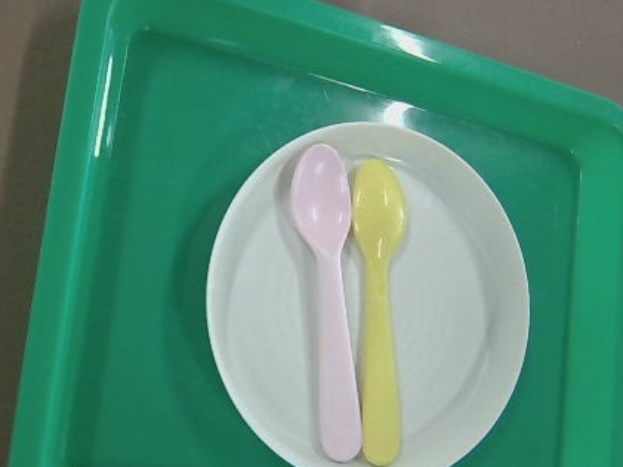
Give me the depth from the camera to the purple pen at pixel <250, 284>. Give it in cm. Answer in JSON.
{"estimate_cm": null}
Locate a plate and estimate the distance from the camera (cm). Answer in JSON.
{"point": [458, 322], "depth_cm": 38.4}
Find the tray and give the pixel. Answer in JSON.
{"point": [79, 353]}
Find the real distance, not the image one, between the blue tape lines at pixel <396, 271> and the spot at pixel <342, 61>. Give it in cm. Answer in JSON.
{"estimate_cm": null}
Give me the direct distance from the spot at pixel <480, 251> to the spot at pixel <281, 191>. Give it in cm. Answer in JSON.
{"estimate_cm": 12.1}
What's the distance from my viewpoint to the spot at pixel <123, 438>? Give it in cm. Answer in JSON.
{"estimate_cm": 31.3}
